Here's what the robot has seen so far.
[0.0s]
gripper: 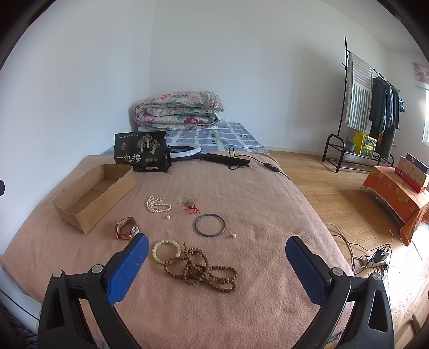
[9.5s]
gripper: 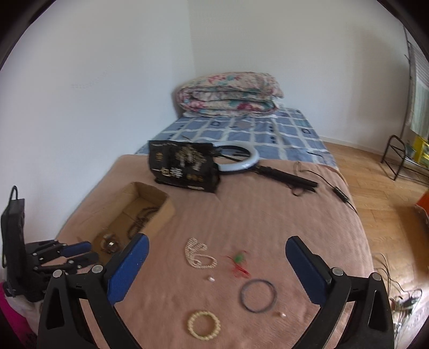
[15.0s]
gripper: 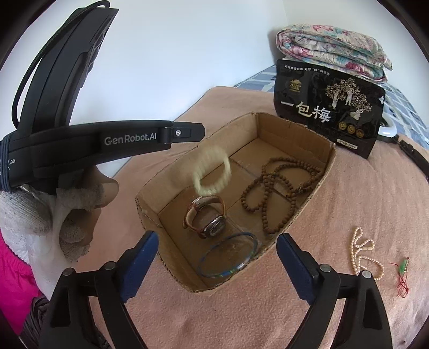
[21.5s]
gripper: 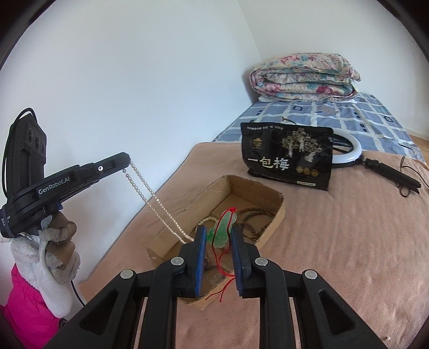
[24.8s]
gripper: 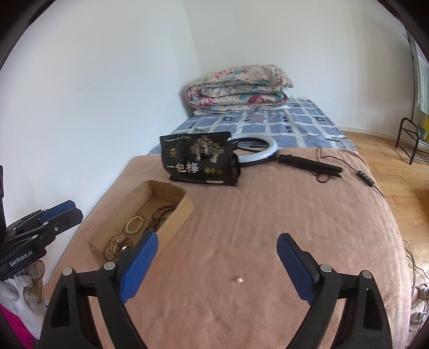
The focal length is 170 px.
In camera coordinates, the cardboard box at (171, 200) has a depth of 17 in.
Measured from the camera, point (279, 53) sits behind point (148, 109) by 9 in.
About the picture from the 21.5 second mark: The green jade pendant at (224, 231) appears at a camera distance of 5 in.
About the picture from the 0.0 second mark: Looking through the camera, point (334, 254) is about 11 in away.
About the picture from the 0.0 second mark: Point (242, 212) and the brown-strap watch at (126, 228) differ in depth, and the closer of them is the brown-strap watch at (126, 228).
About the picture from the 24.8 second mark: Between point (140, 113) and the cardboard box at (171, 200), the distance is 23 in.
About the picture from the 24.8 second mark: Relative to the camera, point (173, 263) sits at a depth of 12 in.
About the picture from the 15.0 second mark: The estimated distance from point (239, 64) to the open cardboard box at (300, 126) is 23 in.
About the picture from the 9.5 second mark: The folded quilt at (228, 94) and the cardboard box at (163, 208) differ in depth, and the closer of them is the cardboard box.
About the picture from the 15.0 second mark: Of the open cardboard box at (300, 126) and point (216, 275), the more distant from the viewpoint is the open cardboard box at (300, 126).
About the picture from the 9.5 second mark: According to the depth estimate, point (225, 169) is 21 in from the camera.
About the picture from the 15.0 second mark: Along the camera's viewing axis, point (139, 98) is 14 in out.
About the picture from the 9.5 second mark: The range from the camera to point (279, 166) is 22 in.
